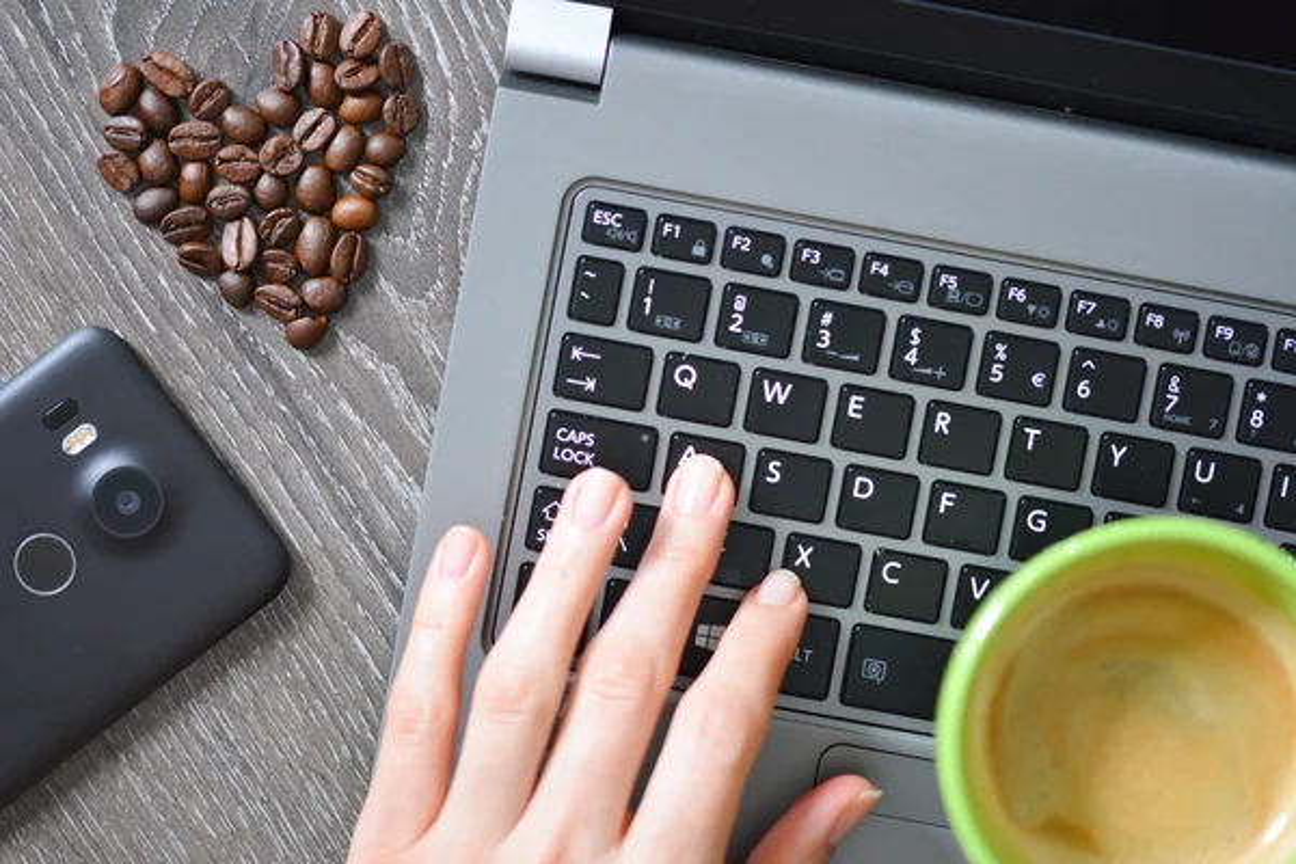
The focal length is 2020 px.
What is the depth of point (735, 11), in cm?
43.9
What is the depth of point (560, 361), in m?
0.443
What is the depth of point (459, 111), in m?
0.493
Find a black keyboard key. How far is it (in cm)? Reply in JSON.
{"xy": [597, 448], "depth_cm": 44.4}
